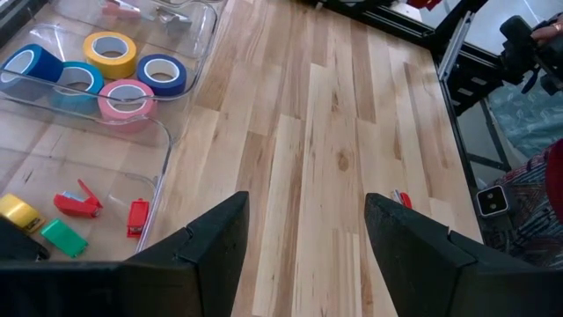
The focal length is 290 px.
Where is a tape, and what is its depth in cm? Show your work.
Pixel: (157, 62)
Endpoints: (136, 74), (186, 74)
Size in pixels = 186 - 136 = 50 px
Real size ≈ 6.3 cm
Distance from the camera = focal length * real size / size in pixels = 290 * 6.3 / 50 = 36.5 cm
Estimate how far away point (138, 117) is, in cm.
34.3
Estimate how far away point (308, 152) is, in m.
0.433
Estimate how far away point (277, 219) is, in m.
0.364
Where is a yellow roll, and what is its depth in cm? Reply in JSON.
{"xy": [102, 42], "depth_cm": 37.4}
